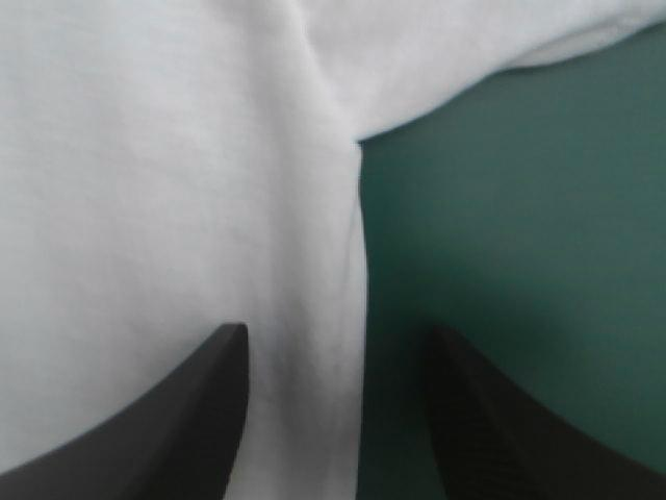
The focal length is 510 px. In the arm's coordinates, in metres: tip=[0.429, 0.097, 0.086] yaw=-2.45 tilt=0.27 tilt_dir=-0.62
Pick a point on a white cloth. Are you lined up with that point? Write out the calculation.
White cloth: pixel (181, 151)
Going straight down, the gripper lands at: (338, 357)
Gap right in the image ≈ -0.039 m
Gap up in the image ≈ 0.049 m
Image right, in the arm's axes = (cos(yaw), sin(yaw)) = (cos(-2.45), sin(-2.45)) = (-0.770, -0.638)
Image up, in the arm's axes = (-sin(yaw), cos(yaw)) = (0.638, -0.770)
Move = gap right × image right + gap up × image up = -0.039 × (-0.770, -0.638) + 0.049 × (0.638, -0.770) = (0.061, -0.013) m
Goal = tip + move = (0.429, 0.097) + (0.061, -0.013) = (0.490, 0.084) m
Length of the move = √(0.061² + (-0.013)²) = 0.062 m
Lined up (within 0.02 m)? 0.062 ≥ 0.02, so no
